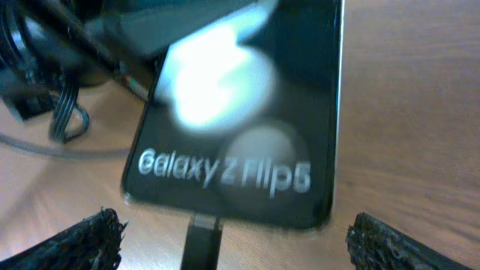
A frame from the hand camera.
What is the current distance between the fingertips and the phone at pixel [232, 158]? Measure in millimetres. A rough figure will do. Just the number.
36
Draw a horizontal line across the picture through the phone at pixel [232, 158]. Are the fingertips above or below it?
below
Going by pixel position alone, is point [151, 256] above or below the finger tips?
below
